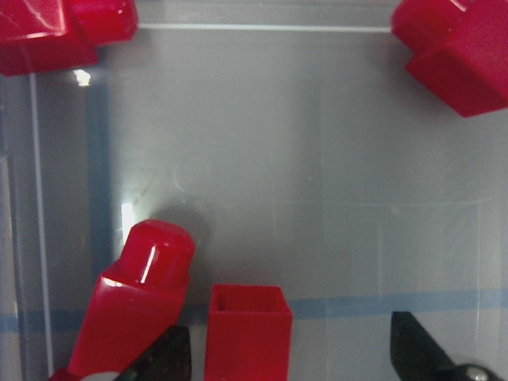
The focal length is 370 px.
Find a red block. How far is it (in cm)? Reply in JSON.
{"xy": [246, 333], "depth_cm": 13.4}
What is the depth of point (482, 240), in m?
0.185
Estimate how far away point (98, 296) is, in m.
0.135
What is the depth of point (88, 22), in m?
0.131
